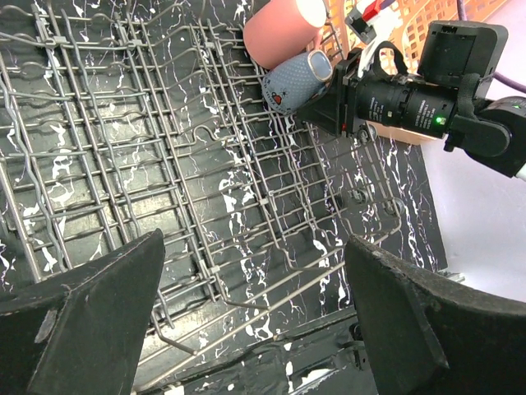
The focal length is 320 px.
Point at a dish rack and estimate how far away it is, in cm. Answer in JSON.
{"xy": [137, 127], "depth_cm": 37.6}
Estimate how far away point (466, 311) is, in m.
0.062
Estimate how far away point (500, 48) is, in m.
0.315
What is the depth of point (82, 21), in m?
0.362
